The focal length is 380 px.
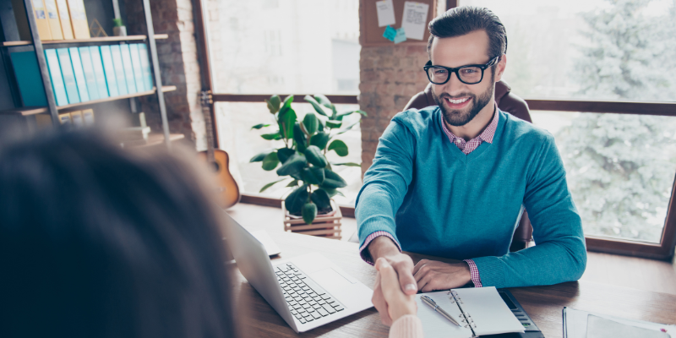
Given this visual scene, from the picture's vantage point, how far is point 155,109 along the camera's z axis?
10.6 feet

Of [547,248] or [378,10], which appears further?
[378,10]

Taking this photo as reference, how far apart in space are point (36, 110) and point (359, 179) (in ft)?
7.07

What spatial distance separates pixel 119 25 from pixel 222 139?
3.88ft

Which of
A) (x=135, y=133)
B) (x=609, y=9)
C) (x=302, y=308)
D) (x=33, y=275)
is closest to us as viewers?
(x=33, y=275)

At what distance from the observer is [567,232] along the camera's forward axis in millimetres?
1062

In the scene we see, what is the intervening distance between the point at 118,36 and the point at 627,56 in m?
3.31

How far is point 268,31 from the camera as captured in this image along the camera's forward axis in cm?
314

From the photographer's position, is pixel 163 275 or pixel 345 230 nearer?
pixel 163 275

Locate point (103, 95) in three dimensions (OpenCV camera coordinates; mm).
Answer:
(-1615, -509, 2584)

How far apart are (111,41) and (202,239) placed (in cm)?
322

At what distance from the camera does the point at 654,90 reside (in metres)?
2.25

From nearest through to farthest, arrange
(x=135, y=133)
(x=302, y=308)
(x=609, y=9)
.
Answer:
(x=302, y=308) < (x=609, y=9) < (x=135, y=133)

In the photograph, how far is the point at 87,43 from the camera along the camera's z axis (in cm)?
279

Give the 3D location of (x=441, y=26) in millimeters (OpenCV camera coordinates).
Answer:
(354, -487, 1283)

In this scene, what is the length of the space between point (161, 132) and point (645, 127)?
3486mm

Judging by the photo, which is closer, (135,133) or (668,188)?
(668,188)

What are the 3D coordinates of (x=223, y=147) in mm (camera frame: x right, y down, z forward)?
(-1067, -201, 3496)

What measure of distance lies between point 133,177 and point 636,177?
2.94 metres

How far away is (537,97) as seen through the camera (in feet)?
8.25

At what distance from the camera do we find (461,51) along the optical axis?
127 centimetres

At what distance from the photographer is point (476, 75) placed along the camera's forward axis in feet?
4.23

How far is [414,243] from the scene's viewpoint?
1332mm
